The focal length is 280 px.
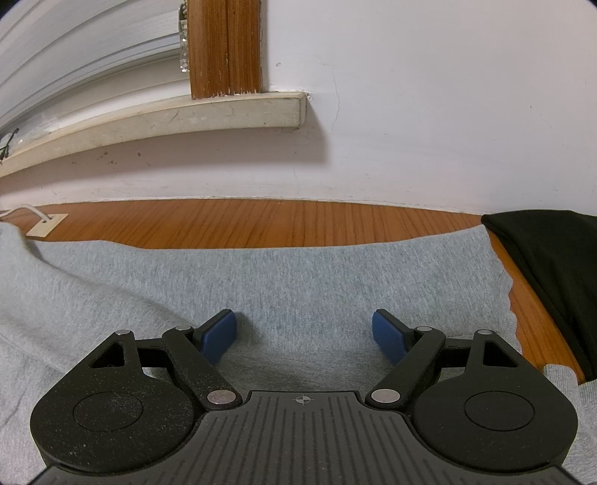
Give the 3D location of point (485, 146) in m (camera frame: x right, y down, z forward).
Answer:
(0.182, -0.104, 0.225)

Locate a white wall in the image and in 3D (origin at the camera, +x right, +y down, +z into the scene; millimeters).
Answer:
(429, 123), at (115, -116, 221)

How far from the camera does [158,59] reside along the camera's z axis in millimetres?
236

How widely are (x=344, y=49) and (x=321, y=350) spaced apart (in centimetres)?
22.8

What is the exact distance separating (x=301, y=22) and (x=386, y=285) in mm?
219

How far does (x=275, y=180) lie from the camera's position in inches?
10.57

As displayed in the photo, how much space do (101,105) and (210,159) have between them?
20.5 centimetres

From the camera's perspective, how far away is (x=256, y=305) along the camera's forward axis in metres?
0.166

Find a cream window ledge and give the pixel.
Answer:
(168,119)

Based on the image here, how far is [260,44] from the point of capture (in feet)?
0.619

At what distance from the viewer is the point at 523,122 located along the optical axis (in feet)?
0.658

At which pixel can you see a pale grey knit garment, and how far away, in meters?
(299,284), 0.180 meters

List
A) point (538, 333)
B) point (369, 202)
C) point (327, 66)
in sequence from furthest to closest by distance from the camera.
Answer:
point (369, 202), point (327, 66), point (538, 333)

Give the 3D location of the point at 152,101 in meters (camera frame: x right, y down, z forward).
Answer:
(-0.179, -0.174, 0.260)

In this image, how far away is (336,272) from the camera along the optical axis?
18.5 cm

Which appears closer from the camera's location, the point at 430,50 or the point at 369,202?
the point at 430,50

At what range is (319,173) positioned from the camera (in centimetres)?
26.1

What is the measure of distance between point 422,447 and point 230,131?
26.6cm

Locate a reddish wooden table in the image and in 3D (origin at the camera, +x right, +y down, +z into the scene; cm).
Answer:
(261,222), at (-3.8, -2.4, 24.5)

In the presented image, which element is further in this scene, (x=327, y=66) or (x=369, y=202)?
(x=369, y=202)

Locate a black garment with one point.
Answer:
[552,269]

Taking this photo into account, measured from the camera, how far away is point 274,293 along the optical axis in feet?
0.570
